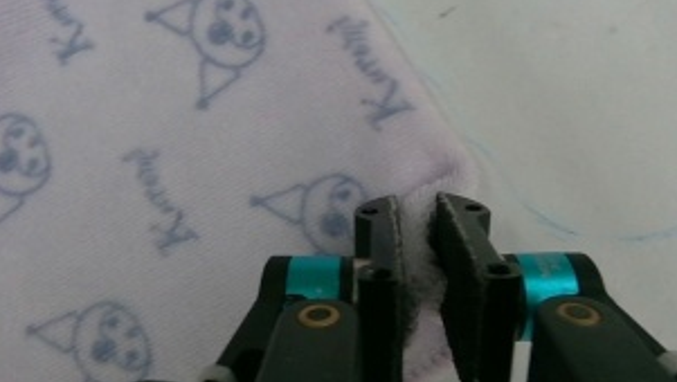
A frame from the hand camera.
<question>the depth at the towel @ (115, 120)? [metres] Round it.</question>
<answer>Roughly 0.13 metres</answer>
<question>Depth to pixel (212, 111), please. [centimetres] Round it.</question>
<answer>Roughly 12 centimetres</answer>
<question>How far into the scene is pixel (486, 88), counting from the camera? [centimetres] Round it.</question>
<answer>Roughly 12 centimetres</answer>
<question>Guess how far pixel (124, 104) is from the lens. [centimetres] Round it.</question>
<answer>Roughly 13 centimetres</answer>
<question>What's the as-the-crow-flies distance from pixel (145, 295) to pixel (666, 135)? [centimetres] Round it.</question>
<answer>Roughly 13 centimetres</answer>
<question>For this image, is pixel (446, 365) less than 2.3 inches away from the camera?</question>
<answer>No</answer>
